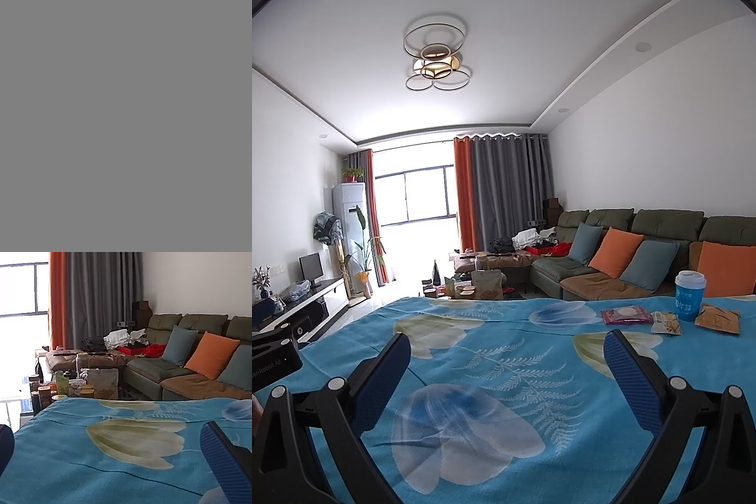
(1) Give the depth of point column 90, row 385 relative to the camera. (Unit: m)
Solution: 1.18 metres.
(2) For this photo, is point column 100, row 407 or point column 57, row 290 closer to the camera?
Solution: Point column 100, row 407.
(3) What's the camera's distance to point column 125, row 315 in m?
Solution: 3.87 metres.
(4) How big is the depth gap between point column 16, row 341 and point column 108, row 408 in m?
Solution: 3.06 metres.
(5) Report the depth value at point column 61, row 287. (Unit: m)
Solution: 3.34 metres.
